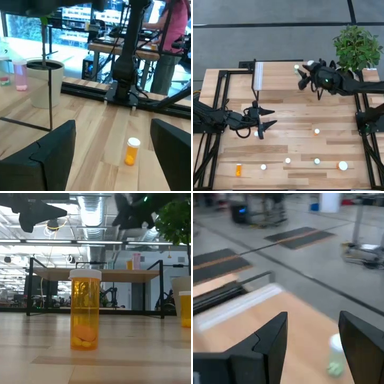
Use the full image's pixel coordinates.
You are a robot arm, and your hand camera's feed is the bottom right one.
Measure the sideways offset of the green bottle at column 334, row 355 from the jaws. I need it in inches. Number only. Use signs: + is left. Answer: -1.5
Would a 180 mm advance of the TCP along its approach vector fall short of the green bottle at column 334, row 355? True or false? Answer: False.
